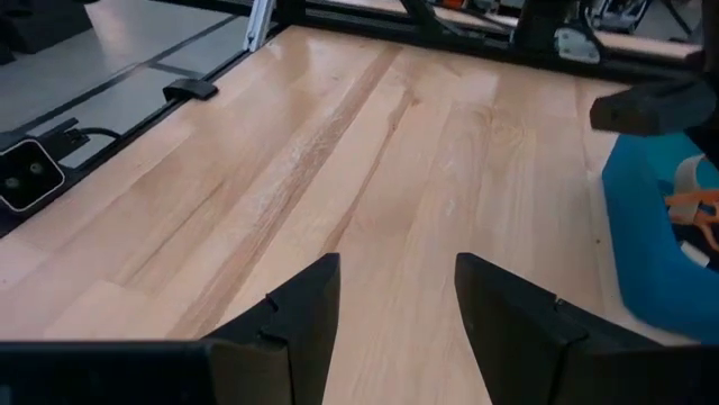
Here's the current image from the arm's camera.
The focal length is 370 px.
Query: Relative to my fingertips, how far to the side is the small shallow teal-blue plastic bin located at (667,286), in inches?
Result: Right: 7 in
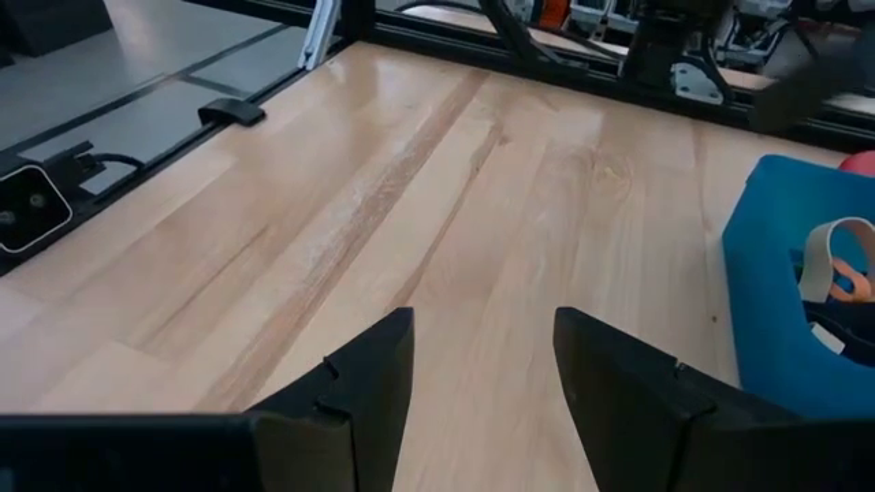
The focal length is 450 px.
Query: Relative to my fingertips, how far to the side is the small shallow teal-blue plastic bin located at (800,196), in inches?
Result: Right: 10 in
